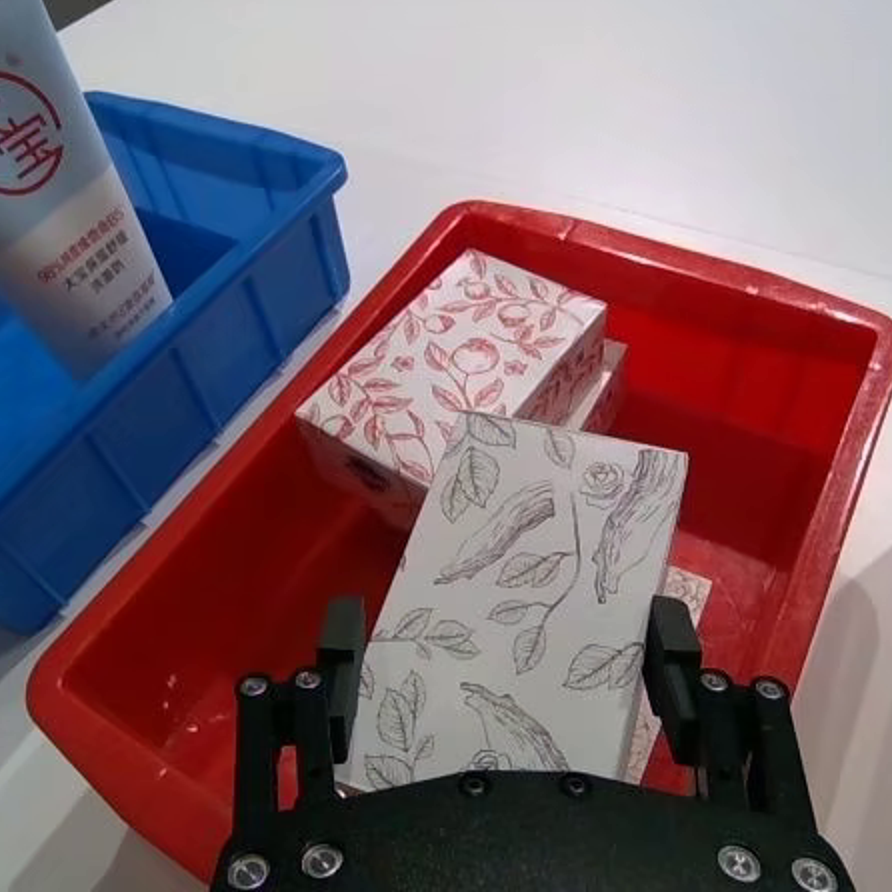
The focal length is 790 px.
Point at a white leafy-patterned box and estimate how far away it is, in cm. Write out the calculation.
Position in the image: (503, 661)
Edges: (390, 593), (641, 646)
Size in the image = √((641 - 390)² + (646 - 593)²) = 257 px
Real size ≈ 5.5 cm
Depth = focal length × real size / size in the image = 790 × 5.5 / 257 = 16.9 cm
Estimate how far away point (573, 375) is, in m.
0.289
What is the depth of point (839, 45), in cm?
54.8
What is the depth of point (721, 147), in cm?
49.2
